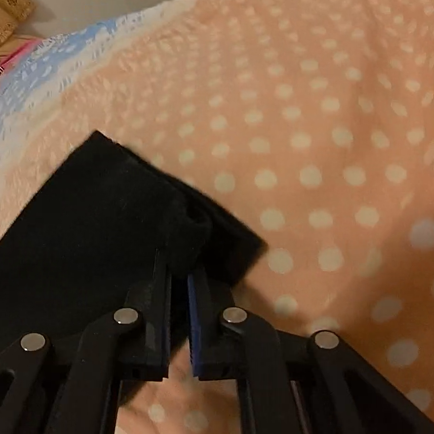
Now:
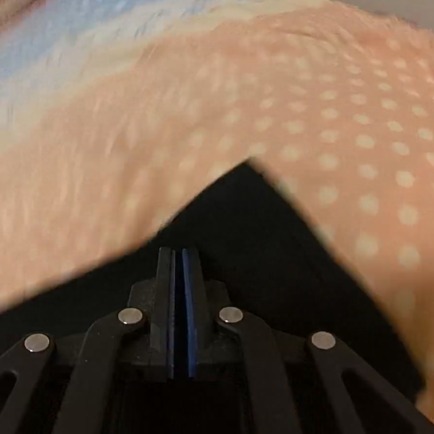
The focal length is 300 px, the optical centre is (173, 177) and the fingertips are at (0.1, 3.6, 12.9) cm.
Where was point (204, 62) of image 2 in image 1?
[99, 91]
